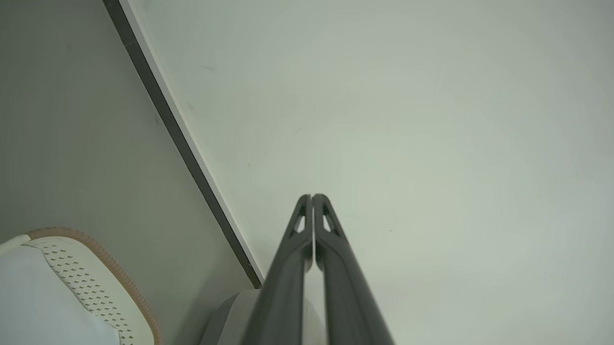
In the comparison between the basket at pixel column 91, row 282 and the spot at column 198, row 182, the closer to the camera is the basket at pixel column 91, row 282.
Comparing the spot at column 210, row 297 and the spot at column 159, row 312, the more distant object is the spot at column 210, row 297.
The spot at column 60, row 60 is at a depth of 41.0 cm.
Seen from the camera, the spot at column 393, row 107 lies at a depth of 57.7 cm.
Straight-line distance, the spot at column 528, row 177 to the spot at column 159, row 312: 103.0 cm.
The camera sees the spot at column 241, row 35 at a depth of 52.5 cm.
The scene depth at the spot at column 528, row 177 is 62.9 cm.
